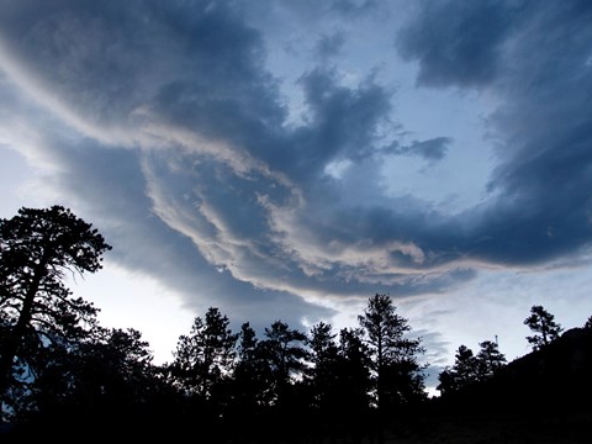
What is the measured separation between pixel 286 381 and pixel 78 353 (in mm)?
26773

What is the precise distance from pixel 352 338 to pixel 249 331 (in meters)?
16.7

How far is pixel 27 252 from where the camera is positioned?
66.3ft

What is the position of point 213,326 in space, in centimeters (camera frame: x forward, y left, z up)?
(4505, 951, -1218)

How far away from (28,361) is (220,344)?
27459mm

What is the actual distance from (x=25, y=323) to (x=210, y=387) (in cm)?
2503

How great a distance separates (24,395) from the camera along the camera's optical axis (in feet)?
59.1

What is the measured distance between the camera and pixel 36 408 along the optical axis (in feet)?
58.7

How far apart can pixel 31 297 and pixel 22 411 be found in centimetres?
537

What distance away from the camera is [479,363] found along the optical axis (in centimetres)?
6014

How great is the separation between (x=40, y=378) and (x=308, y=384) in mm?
27089

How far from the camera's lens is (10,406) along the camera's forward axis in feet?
58.1

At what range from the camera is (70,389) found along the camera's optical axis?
60.1 ft

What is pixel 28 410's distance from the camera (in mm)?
17807

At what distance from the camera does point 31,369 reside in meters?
18.5

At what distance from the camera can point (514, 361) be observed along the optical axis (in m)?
37.3

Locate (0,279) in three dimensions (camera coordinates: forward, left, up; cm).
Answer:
(1934, 1447, -281)

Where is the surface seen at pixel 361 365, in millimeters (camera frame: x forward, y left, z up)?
(32705, -5753, -12386)
